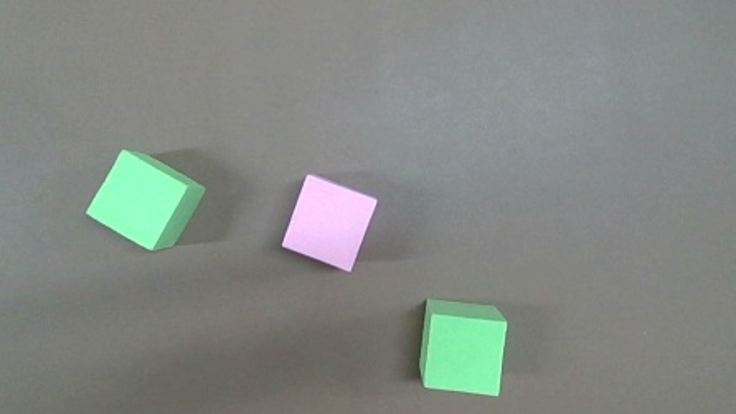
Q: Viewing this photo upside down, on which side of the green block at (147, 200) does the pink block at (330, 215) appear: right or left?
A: left
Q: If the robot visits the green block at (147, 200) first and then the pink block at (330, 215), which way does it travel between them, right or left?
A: right
